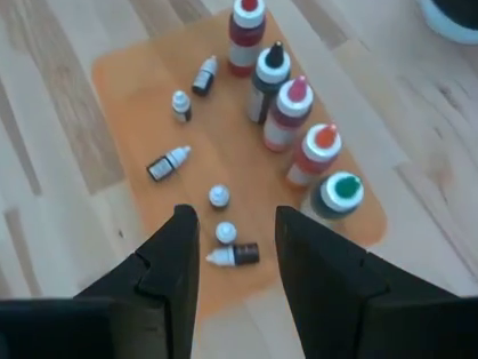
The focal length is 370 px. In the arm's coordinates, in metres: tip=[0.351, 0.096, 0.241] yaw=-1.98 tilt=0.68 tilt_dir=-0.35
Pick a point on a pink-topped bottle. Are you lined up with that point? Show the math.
Pink-topped bottle: pixel (292, 109)
Going straight down, the gripper lands at: (227, 260)
Error right in the picture ≈ 0.052 m
Error up in the picture ≈ 0.113 m
Picture right, in the arm's axes = (cos(yaw), sin(yaw)) = (cos(-1.98), sin(-1.98)) = (-0.398, -0.917)
Picture up, in the arm's axes = (-sin(yaw), cos(yaw)) = (0.917, -0.398)
Move = error right × picture right + error up × picture up = 0.052 × (-0.398, -0.917) + 0.113 × (0.917, -0.398) = (0.083, -0.093) m
Target = tip + move = (0.351, 0.096) + (0.083, -0.093) = (0.434, 0.003) m
Distance to move = √(0.083² + (-0.093)²) = 0.125 m
Lined up (within 0.02 m)? 0.125 ≥ 0.02, so no
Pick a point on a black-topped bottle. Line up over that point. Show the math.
Black-topped bottle: pixel (272, 74)
Going straight down, the gripper lands at: (227, 260)
Error right in the picture ≈ 0.038 m
Error up in the picture ≈ 0.145 m
Picture right, in the arm's axes = (cos(yaw), sin(yaw)) = (cos(-1.98), sin(-1.98)) = (-0.398, -0.917)
Picture up, in the arm's axes = (-sin(yaw), cos(yaw)) = (0.917, -0.398)
Move = error right × picture right + error up × picture up = 0.038 × (-0.398, -0.917) + 0.145 × (0.917, -0.398) = (0.118, -0.093) m
Target = tip + move = (0.351, 0.096) + (0.118, -0.093) = (0.469, 0.003) m
Distance to move = √(0.118² + (-0.093)²) = 0.150 m
Lined up to begin with (within 0.02 m)? 0.150 ≥ 0.02, so no
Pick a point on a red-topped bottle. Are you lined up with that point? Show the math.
Red-topped bottle: pixel (246, 21)
Going straight down, the gripper lands at: (227, 260)
Error right in the picture ≈ 0.019 m
Error up in the picture ≈ 0.202 m
Picture right, in the arm's axes = (cos(yaw), sin(yaw)) = (cos(-1.98), sin(-1.98)) = (-0.398, -0.917)
Picture up, in the arm's axes = (-sin(yaw), cos(yaw)) = (0.917, -0.398)
Move = error right × picture right + error up × picture up = 0.019 × (-0.398, -0.917) + 0.202 × (0.917, -0.398) = (0.178, -0.098) m
Target = tip + move = (0.351, 0.096) + (0.178, -0.098) = (0.529, -0.002) m
Distance to move = √(0.178² + (-0.098)²) = 0.203 m
Lined up (within 0.02 m)? 0.203 ≥ 0.02, so no
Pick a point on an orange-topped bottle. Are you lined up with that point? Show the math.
Orange-topped bottle: pixel (321, 151)
Going straight down, the gripper lands at: (227, 260)
Error right in the picture ≈ 0.071 m
Error up in the picture ≈ 0.077 m
Picture right, in the arm's axes = (cos(yaw), sin(yaw)) = (cos(-1.98), sin(-1.98)) = (-0.398, -0.917)
Picture up, in the arm's axes = (-sin(yaw), cos(yaw)) = (0.917, -0.398)
Move = error right × picture right + error up × picture up = 0.071 × (-0.398, -0.917) + 0.077 × (0.917, -0.398) = (0.042, -0.096) m
Target = tip + move = (0.351, 0.096) + (0.042, -0.096) = (0.393, 0.000) m
Distance to move = √(0.042² + (-0.096)²) = 0.105 m
Lined up (within 0.02 m)? 0.105 ≥ 0.02, so no
